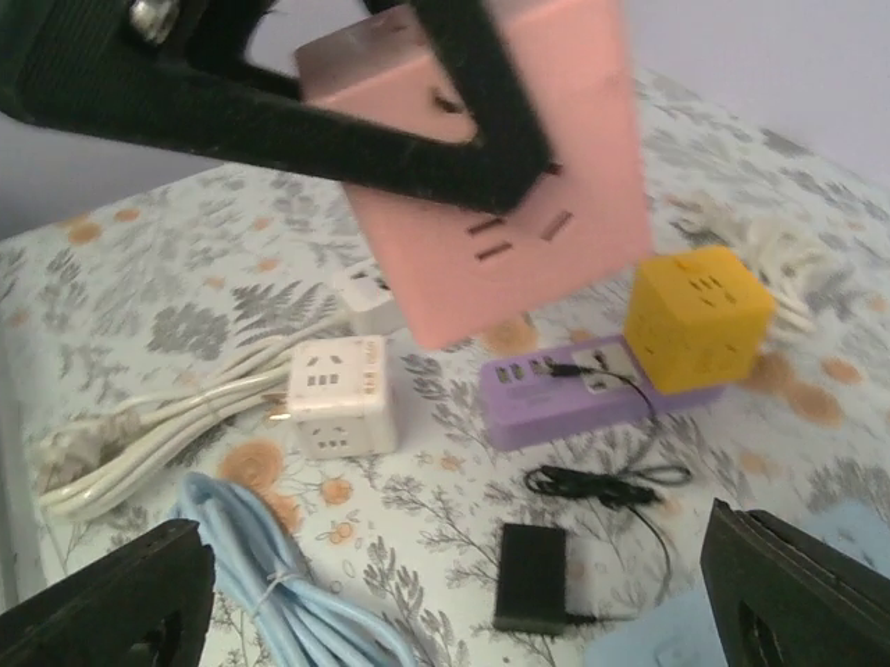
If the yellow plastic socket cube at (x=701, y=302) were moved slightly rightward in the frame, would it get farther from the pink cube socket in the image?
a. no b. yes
b
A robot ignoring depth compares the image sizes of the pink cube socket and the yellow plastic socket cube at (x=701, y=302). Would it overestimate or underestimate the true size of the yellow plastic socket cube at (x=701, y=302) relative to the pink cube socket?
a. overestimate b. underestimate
b
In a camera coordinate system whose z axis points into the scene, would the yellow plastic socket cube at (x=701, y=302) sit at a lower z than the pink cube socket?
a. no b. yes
a
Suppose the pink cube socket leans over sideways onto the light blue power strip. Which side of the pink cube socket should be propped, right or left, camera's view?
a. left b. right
b
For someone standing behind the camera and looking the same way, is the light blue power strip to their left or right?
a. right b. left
a
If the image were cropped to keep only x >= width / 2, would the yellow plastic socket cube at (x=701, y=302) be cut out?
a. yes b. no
b
